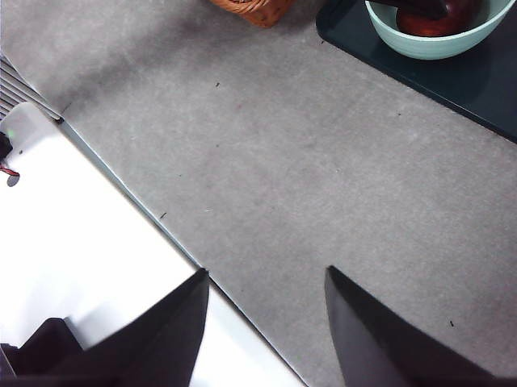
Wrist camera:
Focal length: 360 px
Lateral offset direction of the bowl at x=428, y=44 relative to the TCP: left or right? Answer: Right.
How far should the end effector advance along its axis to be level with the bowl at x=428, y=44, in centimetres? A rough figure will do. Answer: ~21 centimetres.
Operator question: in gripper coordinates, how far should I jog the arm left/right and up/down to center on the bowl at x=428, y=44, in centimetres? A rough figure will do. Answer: Right 13 centimetres; up 8 centimetres.
